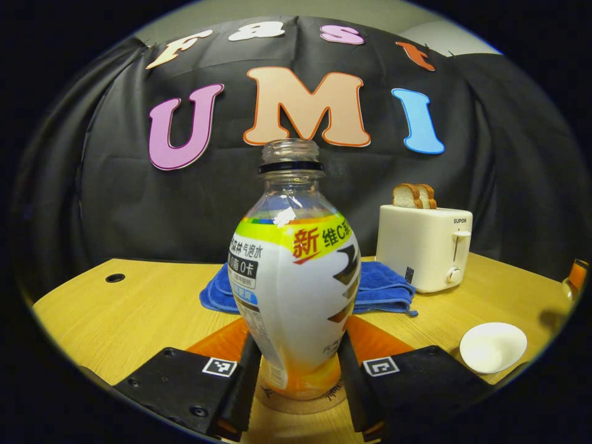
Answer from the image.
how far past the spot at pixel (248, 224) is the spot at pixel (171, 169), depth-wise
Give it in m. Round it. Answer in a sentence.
The additional distance from the camera to the spot at pixel (171, 169), beyond the spot at pixel (248, 224), is 0.43 m.
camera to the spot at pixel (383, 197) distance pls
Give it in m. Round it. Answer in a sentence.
From where the picture was taken, the spot at pixel (383, 197) is about 0.57 m away.
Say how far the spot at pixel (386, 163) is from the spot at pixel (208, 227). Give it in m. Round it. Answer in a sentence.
The vector from the spot at pixel (386, 163) to the spot at pixel (208, 227) has a length of 0.59 m.
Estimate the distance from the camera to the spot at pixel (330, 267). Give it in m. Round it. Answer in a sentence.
The estimated depth of the spot at pixel (330, 267) from the camera is 0.08 m.
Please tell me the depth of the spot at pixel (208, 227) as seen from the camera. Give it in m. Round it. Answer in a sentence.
The spot at pixel (208, 227) appears at a camera distance of 0.54 m.
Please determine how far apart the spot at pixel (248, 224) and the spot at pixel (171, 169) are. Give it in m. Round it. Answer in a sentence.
The distance separating the spot at pixel (248, 224) and the spot at pixel (171, 169) is roughly 0.59 m.
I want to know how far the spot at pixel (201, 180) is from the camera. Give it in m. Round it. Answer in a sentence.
The spot at pixel (201, 180) lies at roughly 0.52 m from the camera.
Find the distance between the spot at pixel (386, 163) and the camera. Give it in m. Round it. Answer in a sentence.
From the look of it, the spot at pixel (386, 163) is 0.56 m from the camera.
